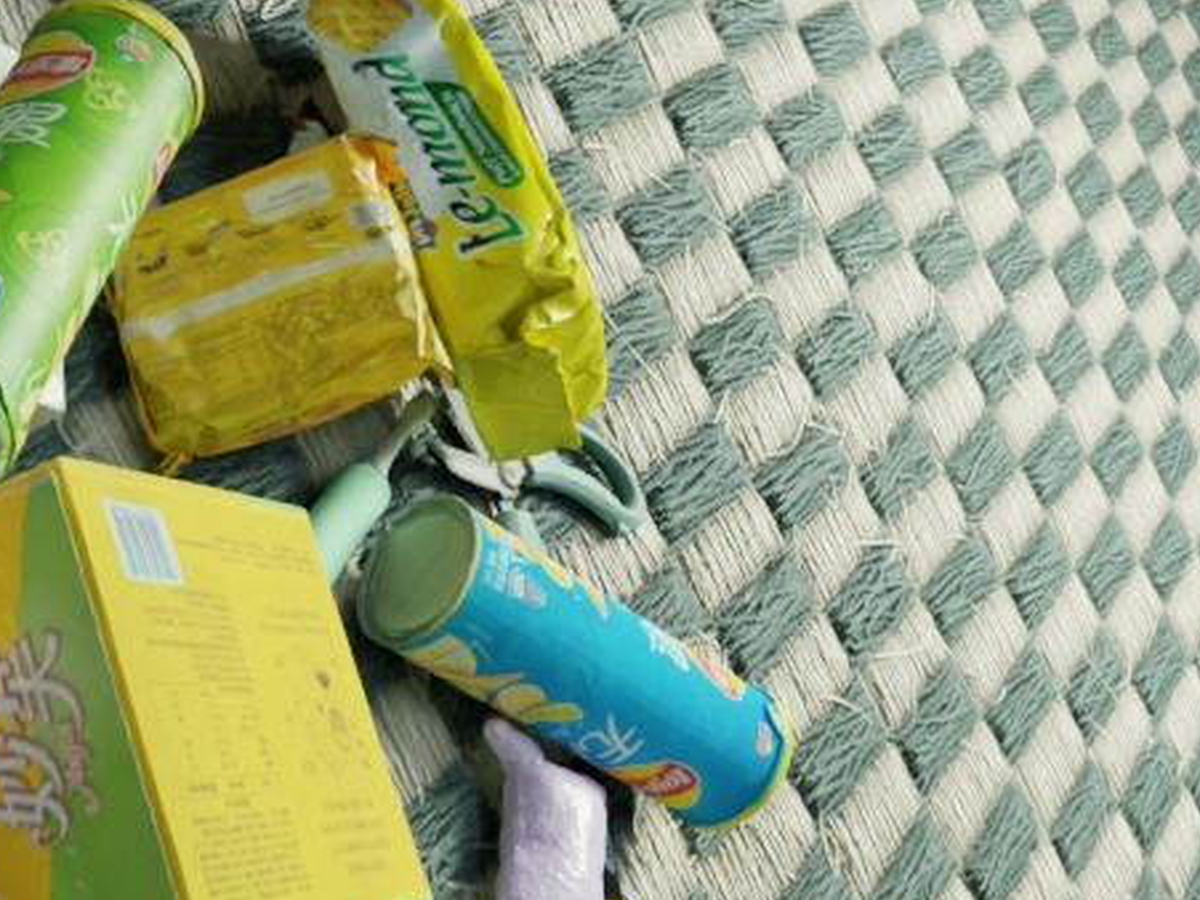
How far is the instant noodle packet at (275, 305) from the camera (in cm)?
95.5
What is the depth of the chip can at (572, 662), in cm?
106.0
